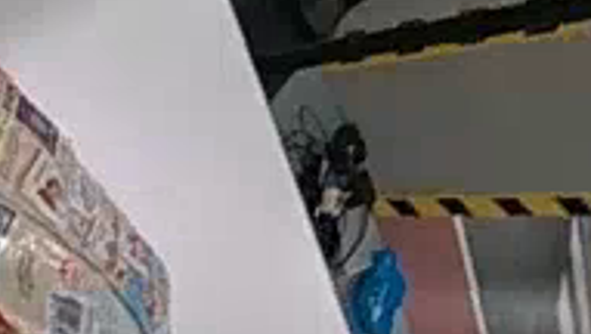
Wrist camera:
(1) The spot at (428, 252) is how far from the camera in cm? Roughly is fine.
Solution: 326 centimetres
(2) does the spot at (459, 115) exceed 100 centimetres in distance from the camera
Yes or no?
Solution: yes
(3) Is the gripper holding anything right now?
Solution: Can't tell, no gripper clearly visible
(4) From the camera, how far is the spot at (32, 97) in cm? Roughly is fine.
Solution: 38 centimetres
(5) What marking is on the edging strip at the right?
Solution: Yellow and black hazard stripes
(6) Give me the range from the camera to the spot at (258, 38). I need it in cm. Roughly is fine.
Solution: 200 centimetres
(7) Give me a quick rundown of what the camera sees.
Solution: A plain white surface fills much of the left and middle, with something covered in a busy multicolored print at the lower left. To the right is a grey area with striped edging, a tangle of dark items that look like cables, and a bright blue plastic-looking item below them. The image is blurry and looks tilted.
